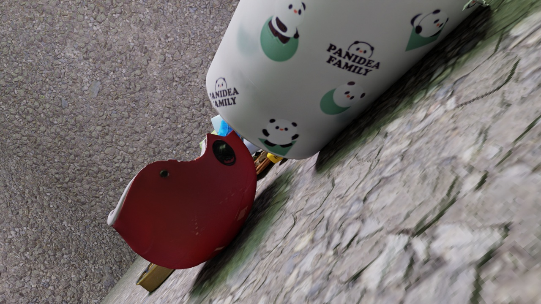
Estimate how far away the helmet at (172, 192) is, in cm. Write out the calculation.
Endpoints: (136, 253), (245, 144)
Actual span ≈ 22.5 cm
Span in pixels = sqrt((245 - 136)^2 + (253 - 144)^2) = 154 px
Focal length ≈ 390 px
Distance = focal length * actual span / span in pixels = 390 * 22.5 / 154 = 57.0 cm
